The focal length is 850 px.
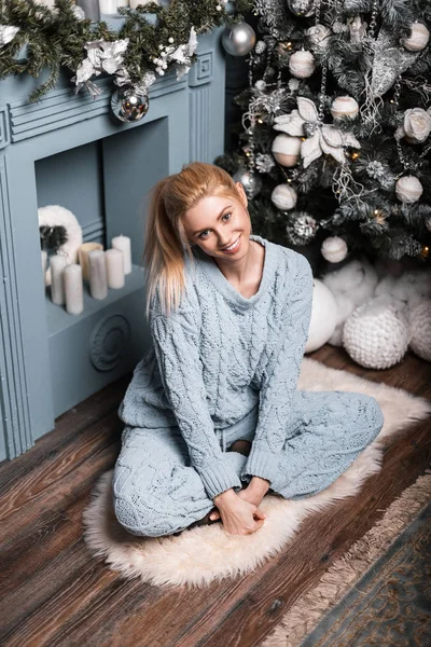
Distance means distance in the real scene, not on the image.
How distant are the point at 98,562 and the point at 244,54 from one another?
1474 mm

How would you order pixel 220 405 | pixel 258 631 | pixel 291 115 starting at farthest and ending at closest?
1. pixel 291 115
2. pixel 220 405
3. pixel 258 631

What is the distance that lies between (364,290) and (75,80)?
125cm

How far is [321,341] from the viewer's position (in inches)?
108

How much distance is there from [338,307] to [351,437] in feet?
2.55

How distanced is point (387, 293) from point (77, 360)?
1.05 m

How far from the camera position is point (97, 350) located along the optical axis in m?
2.51

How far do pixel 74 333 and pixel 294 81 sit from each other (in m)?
0.98

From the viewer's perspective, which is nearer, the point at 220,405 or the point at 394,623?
the point at 394,623

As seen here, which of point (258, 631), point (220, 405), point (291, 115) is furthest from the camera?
point (291, 115)

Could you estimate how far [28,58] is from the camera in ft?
6.07

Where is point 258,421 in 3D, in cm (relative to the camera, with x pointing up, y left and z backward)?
(-24, -10, -207)

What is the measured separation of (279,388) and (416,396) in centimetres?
68

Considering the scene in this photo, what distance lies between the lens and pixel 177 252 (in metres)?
1.91

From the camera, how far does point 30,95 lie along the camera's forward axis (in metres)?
1.91

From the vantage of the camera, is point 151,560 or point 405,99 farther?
point 405,99

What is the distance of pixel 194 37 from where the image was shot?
2.20 metres

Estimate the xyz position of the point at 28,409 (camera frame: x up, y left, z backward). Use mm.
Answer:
(-229, 499, -2270)

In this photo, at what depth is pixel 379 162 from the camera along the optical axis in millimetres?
2402

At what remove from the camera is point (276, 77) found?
2578 millimetres

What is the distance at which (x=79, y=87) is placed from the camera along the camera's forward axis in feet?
6.66

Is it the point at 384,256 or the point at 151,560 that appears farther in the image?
the point at 384,256

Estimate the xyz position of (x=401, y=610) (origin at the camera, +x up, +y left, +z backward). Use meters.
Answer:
(-0.59, -0.38, -1.76)
